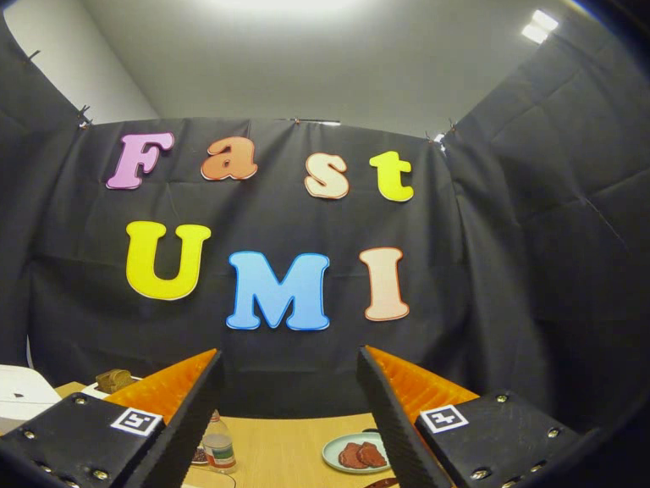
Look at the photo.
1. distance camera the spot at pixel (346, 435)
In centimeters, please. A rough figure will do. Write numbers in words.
fifty-six centimetres
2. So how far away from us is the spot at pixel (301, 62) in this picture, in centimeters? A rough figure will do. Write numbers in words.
one hundred eighty-four centimetres
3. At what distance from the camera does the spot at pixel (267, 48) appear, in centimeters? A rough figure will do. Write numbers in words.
one hundred sixty-seven centimetres
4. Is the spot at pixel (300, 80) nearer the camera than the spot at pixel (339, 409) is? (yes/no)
no
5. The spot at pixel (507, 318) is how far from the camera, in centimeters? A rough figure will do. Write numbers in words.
seventy-three centimetres
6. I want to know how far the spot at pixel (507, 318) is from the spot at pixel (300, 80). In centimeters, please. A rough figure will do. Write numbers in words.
two hundred fifty-two centimetres
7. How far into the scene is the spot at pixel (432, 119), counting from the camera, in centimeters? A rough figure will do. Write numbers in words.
two hundred forty-two centimetres
